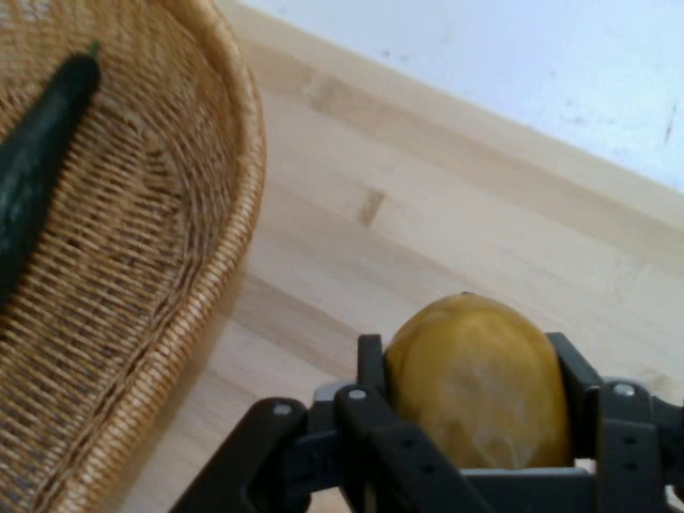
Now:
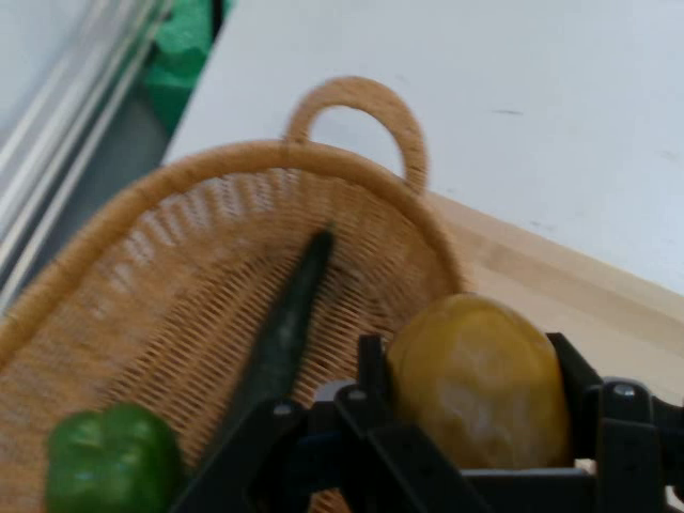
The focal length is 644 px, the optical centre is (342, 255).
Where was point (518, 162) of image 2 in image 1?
out of view
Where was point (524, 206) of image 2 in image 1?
[371, 29]
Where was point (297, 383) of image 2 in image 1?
[33, 269]
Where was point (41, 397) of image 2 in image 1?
out of view
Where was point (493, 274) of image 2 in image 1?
[322, 118]
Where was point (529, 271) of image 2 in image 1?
[370, 114]
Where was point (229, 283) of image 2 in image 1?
out of view
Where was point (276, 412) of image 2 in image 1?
on the gripper
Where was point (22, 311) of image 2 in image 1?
out of view
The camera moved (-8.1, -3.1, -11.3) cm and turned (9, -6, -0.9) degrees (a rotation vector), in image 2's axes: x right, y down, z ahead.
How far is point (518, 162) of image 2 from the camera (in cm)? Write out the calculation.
Same point in image 1: out of view, so can't triangulate
Estimated depth ≈ 51.8 cm
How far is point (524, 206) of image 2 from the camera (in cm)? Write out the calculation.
Same point in image 1: (371, 29)
Lens distortion: small
With the camera's turn undone = (371, 29) rotated by (-9, 6, 0.9) degrees = (439, 137)
Parallax in x = 439 - 524 = -85 px
Pixels from centre = 439 - 342 = 97 px
Depth = (focal length · move right - pixels from centre · move ahead) / parallax = (644 · (-8.1) - 97 · (-11.3)) / (-85) = (-5216.4 - (-1096.1)) / (-85) = -4120.3 / (-85) = 48.5 cm
